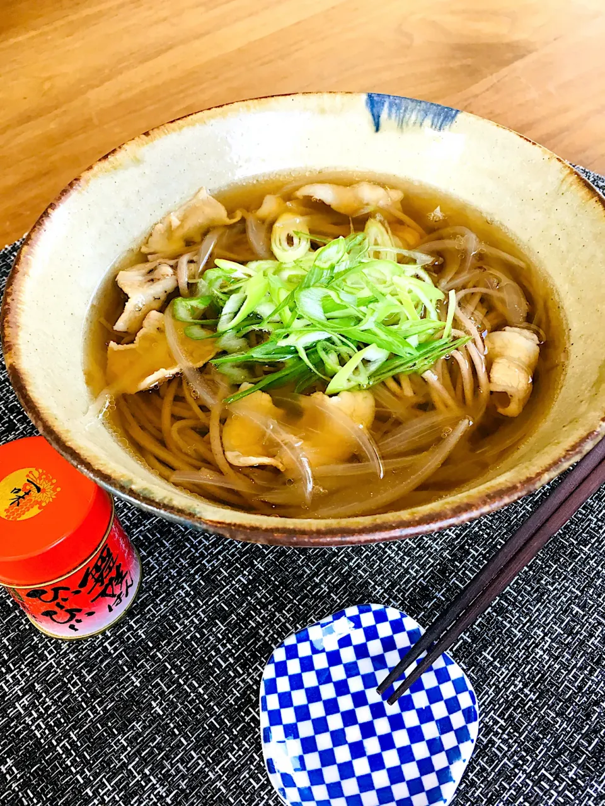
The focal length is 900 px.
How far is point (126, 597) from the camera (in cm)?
33.3
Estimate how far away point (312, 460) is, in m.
0.32
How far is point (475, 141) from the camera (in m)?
0.37
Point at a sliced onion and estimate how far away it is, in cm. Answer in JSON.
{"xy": [395, 482], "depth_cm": 32.1}
